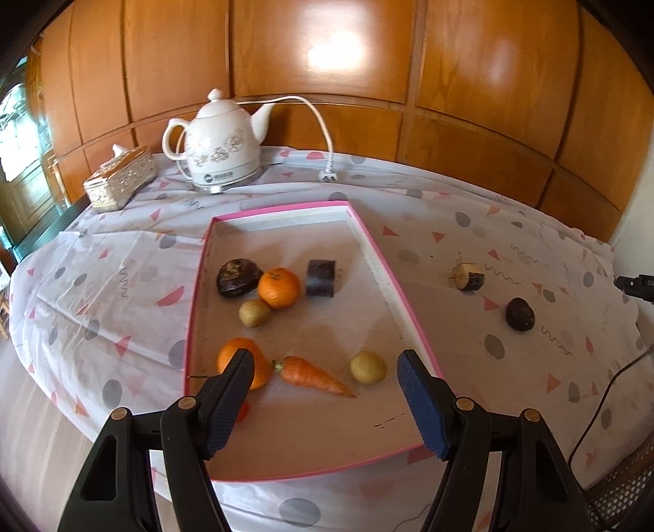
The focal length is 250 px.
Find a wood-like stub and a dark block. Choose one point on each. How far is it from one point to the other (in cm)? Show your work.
Wood-like stub: pixel (468, 277), depth ≈ 25.7 cm
Dark block: pixel (321, 277), depth ≈ 23.4 cm
Difference in the image plane ≈ 16.9 cm
Depth difference = 25.7 - 23.4 = 2.3 cm
Total distance = sqrt(difference in the image plane^2 + depth difference^2) = sqrt(16.9^2 + 2.3^2) = 17.1 cm
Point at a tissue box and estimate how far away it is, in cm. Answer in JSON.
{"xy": [121, 180], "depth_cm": 38.1}
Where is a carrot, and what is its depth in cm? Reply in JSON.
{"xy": [312, 376], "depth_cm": 17.8}
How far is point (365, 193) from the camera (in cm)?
36.8
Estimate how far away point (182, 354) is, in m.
0.199
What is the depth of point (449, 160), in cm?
44.1
